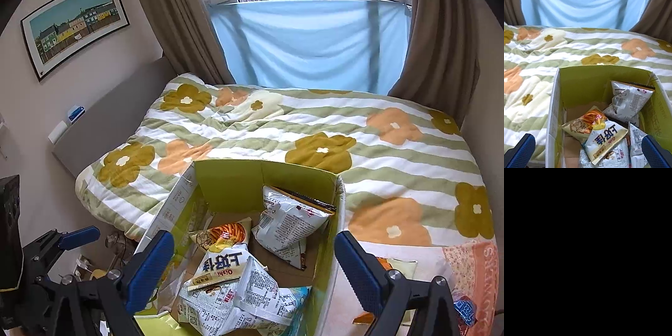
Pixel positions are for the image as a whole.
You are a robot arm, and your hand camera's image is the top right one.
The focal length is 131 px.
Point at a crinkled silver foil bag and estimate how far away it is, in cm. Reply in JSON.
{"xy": [628, 100], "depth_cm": 30.2}
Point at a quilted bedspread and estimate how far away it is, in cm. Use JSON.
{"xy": [508, 79], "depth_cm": 64.4}
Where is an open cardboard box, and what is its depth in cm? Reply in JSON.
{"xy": [589, 83], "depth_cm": 32.9}
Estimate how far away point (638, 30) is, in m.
1.17
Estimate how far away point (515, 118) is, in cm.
51.8
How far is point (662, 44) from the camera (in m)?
1.07
